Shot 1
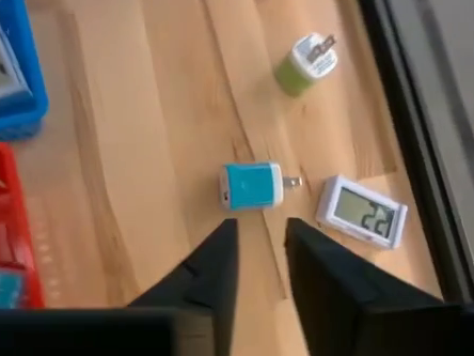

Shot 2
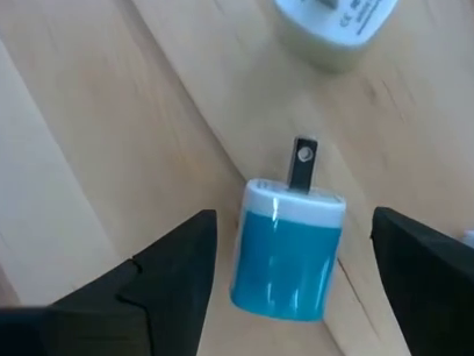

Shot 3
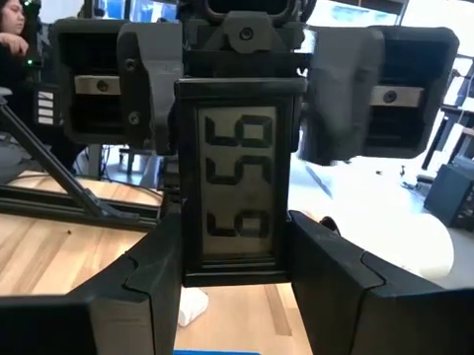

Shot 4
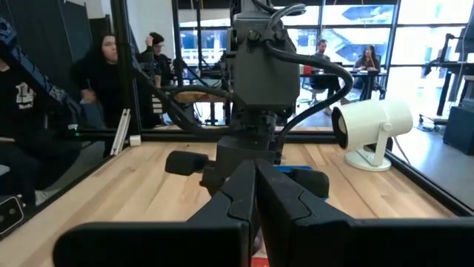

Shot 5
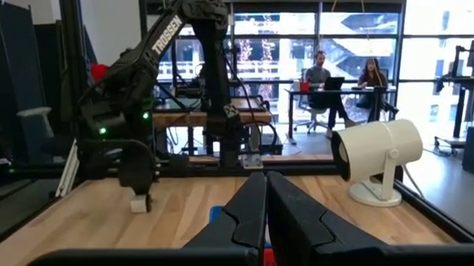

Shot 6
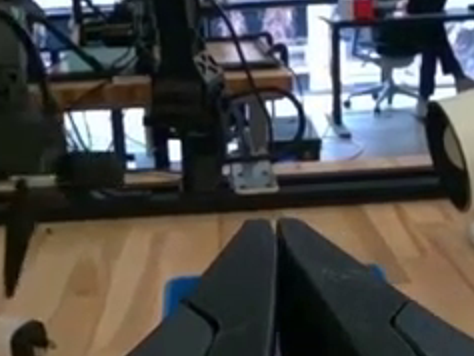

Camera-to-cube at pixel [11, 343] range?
About 19 in from the camera.
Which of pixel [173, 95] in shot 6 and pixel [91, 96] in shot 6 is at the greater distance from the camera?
My answer is pixel [91, 96] in shot 6.
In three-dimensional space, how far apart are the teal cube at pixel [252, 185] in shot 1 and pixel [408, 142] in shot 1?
Roughly 6 in in a straight line.
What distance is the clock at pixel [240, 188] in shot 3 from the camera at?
Looks like 4 in.
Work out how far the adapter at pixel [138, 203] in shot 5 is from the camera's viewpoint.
Depth: 22 in.
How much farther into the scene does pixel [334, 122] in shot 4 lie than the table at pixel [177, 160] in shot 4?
Pixel [334, 122] in shot 4 sits 13 in further back.
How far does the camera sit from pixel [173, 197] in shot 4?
Its depth is about 18 in.
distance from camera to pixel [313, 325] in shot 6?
Depth: 3 in.
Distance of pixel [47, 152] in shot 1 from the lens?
Roughly 8 in from the viewpoint.
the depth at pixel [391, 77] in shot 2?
Looks like 5 in.
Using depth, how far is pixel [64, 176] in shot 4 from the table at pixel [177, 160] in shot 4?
Straight line: 19 in.
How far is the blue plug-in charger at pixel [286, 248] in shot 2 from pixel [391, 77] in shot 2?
Roughly 3 in.
